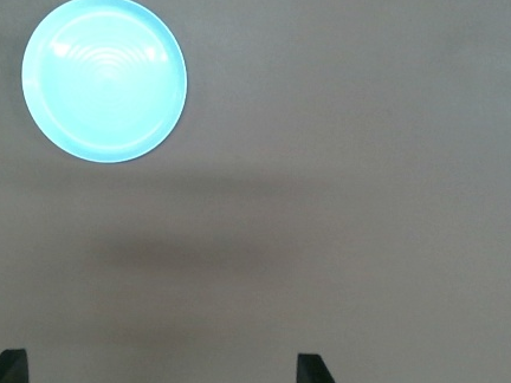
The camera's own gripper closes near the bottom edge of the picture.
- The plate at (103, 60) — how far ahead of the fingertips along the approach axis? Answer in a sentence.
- The approach depth from the fingertips to the plate is about 38.8cm.
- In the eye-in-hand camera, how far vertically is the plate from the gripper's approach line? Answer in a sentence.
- In the wrist camera image, the vertical offset of the plate from the gripper's pointing line is 17.5cm up.
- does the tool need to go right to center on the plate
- no
